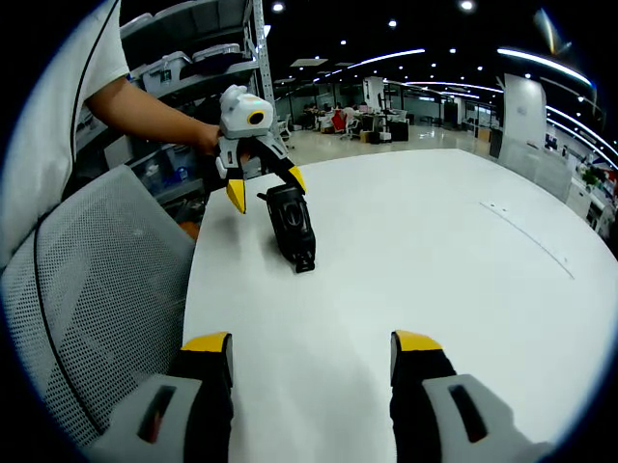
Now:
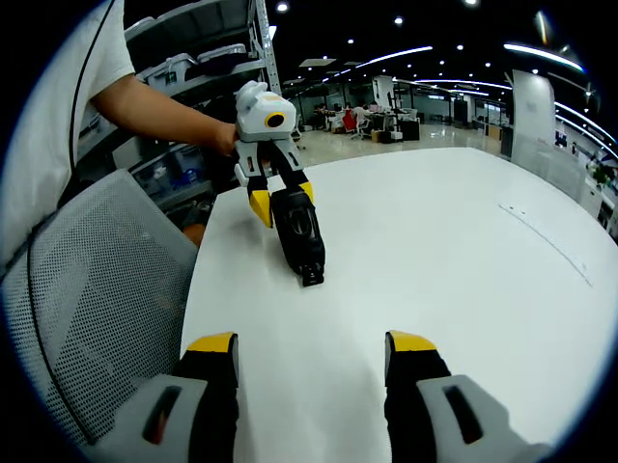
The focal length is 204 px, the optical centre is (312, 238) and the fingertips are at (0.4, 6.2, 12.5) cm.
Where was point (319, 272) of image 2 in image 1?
[310, 259]
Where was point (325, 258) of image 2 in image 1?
[316, 248]
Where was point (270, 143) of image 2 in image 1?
[253, 139]
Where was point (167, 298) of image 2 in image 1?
[166, 291]
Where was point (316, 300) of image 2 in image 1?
[308, 285]
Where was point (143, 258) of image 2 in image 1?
[142, 253]
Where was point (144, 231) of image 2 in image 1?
[144, 226]
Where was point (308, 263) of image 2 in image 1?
[301, 252]
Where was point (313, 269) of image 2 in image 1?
[305, 257]
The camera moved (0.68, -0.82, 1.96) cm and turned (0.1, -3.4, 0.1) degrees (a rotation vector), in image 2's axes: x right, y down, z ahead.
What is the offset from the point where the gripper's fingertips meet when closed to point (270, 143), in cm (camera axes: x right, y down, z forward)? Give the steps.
Same point in image 1: (253, 139)
Lens distortion: too large to triangulate
Depth by eye: about 27.8 cm
Right of the camera: about -6.2 cm
Down from the camera: about -14.3 cm
Offset = (right, down, depth) - fingertips = (-6.2, -14.3, 27.8) - (0.4, 6.2, 12.5) = (-6.6, -20.5, 15.3) cm
Is that point where the fingertips would close? no
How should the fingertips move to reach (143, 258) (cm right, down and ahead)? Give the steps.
Same point in image 1: (142, 253)
Lens distortion: too large to triangulate
Depth by eye: about 19.9 cm
Right of the camera: about -22.2 cm
Down from the camera: about 2.7 cm
Offset = (right, down, depth) - fingertips = (-22.2, 2.7, 19.9) - (0.4, 6.2, 12.5) = (-22.6, -3.5, 7.4) cm
Is that point where the fingertips would close? no
